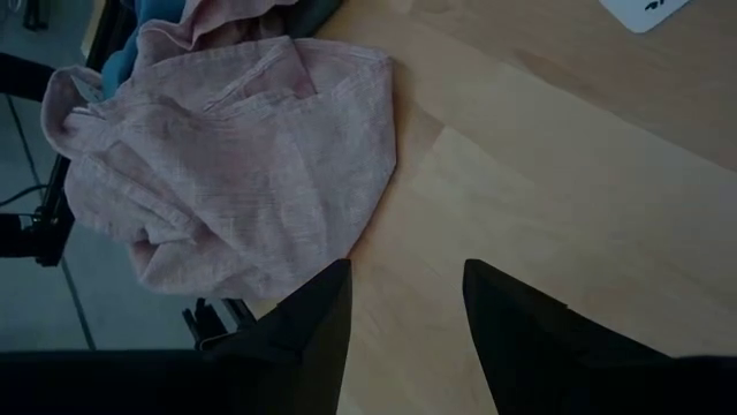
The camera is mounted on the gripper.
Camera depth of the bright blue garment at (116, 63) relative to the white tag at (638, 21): farther.
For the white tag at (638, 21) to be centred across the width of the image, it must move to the left.
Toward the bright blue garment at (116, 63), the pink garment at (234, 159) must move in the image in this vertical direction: up.
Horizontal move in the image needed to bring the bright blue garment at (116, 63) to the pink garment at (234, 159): right.
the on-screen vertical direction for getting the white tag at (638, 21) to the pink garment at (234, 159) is down
